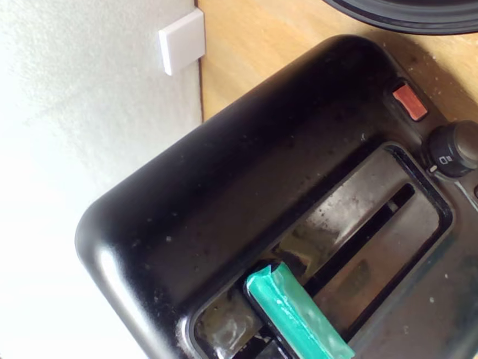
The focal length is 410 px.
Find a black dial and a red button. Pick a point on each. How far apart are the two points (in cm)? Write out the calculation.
Black dial: pixel (460, 147), depth ~ 20.5 cm
Red button: pixel (403, 94), depth ~ 22.5 cm
Offset in the image plane ~ 3.7 cm
Depth offset = 22.5 - 20.5 = 2.0 cm
Distance = sqrt(offset in the image plane**2 + depth offset**2) = sqrt(3.7**2 + 2.0**2) = 4.2 cm
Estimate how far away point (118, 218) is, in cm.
18.1
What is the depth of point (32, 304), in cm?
49.4
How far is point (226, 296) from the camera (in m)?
0.18
